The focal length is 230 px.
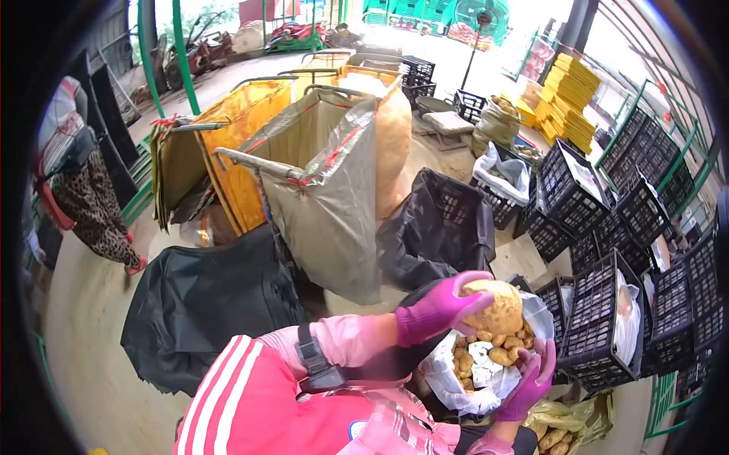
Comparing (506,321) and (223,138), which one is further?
(223,138)

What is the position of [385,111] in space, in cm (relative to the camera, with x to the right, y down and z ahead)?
(2.8, -38.2, 58.8)

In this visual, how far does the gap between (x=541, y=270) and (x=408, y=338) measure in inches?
47.36

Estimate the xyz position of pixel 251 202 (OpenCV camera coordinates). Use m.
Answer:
(-0.385, -0.135, 0.648)

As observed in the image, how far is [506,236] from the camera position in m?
1.24

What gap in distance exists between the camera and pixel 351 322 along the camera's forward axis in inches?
12.48

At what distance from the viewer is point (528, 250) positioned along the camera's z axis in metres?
1.14

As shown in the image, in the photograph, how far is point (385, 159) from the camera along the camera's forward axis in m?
0.70

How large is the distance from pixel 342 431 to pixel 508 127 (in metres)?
1.76

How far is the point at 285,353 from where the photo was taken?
0.29 metres

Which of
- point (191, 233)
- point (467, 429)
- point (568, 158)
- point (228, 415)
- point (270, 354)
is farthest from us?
point (568, 158)

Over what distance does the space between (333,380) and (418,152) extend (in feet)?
5.04

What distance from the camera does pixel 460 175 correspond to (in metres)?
1.48

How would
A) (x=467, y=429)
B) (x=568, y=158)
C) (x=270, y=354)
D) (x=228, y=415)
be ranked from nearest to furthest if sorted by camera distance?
(x=228, y=415)
(x=270, y=354)
(x=467, y=429)
(x=568, y=158)

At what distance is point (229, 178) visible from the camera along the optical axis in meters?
0.55

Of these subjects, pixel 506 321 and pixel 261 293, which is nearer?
pixel 506 321

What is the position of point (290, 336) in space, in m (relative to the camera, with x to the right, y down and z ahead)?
(-0.125, 0.135, 0.310)

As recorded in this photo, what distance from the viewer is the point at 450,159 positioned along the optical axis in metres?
1.61

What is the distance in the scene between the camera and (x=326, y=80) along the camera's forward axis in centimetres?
92.8

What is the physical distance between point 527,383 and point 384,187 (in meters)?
0.73

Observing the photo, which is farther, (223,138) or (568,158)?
(568,158)

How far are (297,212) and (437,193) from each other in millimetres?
822

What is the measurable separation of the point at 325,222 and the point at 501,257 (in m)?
1.06
